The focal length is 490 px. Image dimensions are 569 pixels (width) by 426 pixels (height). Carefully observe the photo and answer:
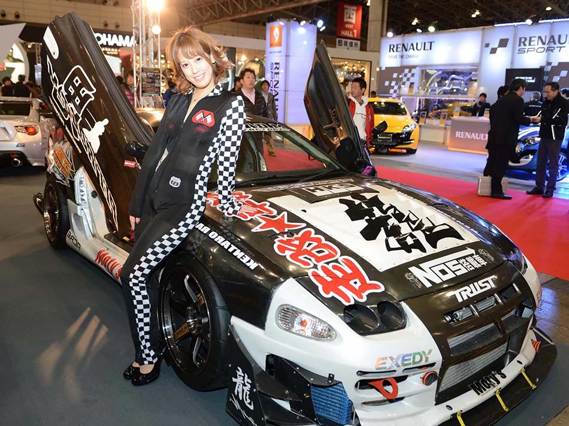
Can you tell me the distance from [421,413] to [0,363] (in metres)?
2.18

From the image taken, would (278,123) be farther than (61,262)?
No

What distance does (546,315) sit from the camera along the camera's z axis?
3277 mm

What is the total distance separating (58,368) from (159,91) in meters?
8.83

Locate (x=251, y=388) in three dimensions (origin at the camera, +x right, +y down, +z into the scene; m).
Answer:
(-0.13, 0.69, 1.92)

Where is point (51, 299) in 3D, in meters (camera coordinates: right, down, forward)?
(-1.63, 0.61, 3.42)

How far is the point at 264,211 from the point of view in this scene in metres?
2.42

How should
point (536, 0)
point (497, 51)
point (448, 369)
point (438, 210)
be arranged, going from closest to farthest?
point (448, 369), point (438, 210), point (497, 51), point (536, 0)

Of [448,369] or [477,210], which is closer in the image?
[448,369]

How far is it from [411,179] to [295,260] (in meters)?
6.65

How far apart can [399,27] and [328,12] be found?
7.00 meters

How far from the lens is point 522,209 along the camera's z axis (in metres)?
6.26

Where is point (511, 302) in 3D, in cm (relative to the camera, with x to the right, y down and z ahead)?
(101, 40, 217)

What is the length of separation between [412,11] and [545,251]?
96.6ft

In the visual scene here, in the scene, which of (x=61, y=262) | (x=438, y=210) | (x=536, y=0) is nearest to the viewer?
(x=438, y=210)

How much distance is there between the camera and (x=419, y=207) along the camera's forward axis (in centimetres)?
272

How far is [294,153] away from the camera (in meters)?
3.42

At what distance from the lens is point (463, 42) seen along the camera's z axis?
16031 mm

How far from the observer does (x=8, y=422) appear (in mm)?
2148

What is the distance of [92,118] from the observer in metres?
2.95

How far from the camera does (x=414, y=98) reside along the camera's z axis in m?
17.8

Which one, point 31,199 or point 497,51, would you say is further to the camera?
point 497,51

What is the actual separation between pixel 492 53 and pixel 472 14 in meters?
16.5
